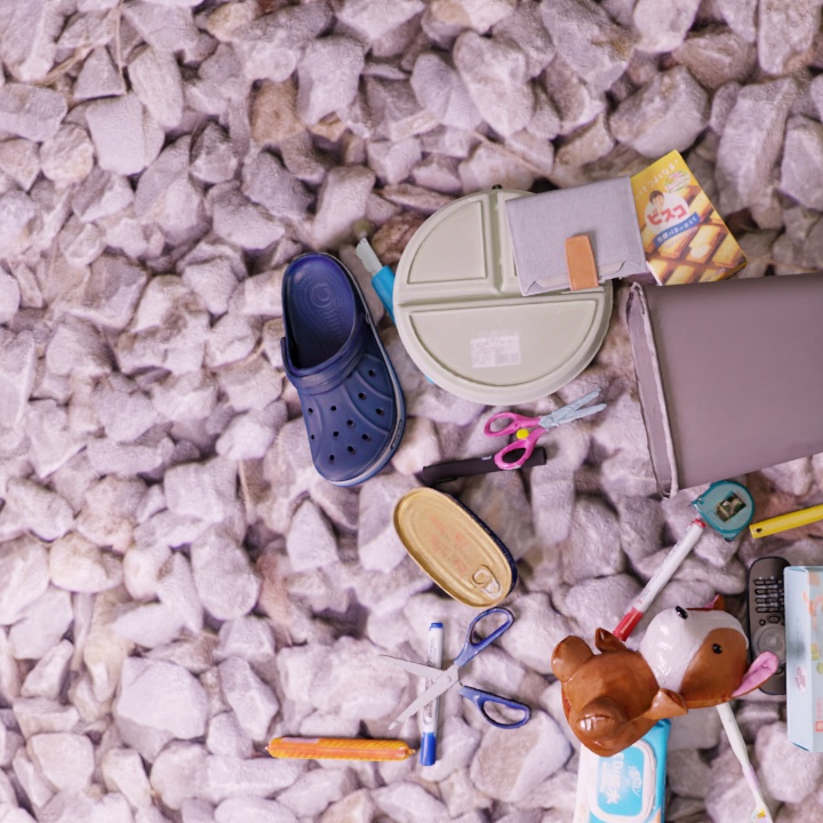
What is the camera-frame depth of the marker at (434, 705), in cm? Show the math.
Edge pixels: (437, 621), (426, 766)
Real size across the view ≈ 15.1 cm
Size in the image = √((437 − 426)² + (766 − 621)²) = 145 px
Focal length ≈ 1050 px
Depth = focal length × real size / size in the image = 1050 × 15.1 / 145 = 109.3 cm
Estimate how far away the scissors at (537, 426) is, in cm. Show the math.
Edge pixels: (485, 435), (606, 404)
Real size across the view ≈ 13.0 cm
Size in the image = √((606 − 485)² + (435 − 404)²) = 125 px
Depth = focal length × real size / size in the image = 1050 × 13.0 / 125 = 109.2 cm
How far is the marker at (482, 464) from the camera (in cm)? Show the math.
Edge pixels: (418, 478), (546, 452)
Real size across the view ≈ 13.6 cm
Size in the image = √((546 − 418)² + (478 − 452)²) = 131 px
Depth = focal length × real size / size in the image = 1050 × 13.6 / 131 = 109.0 cm
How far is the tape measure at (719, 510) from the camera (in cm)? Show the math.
Edge pixels: (708, 487), (746, 528)
Real size across the view ≈ 5.7 cm
Size in the image = √((746 − 708)² + (528 − 487)²) = 56 px
Depth = focal length × real size / size in the image = 1050 × 5.7 / 56 = 106.9 cm
